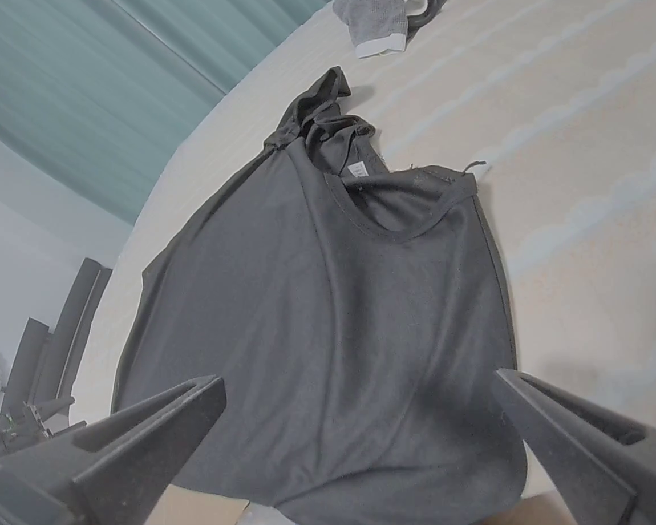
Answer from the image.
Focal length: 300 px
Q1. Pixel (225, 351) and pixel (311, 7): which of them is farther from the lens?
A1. pixel (311, 7)

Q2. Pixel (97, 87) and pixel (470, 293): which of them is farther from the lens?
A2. pixel (97, 87)

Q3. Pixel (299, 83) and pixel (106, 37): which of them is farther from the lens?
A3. pixel (106, 37)

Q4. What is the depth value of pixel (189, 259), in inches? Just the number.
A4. 18.0

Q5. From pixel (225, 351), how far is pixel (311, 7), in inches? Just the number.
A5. 66.5

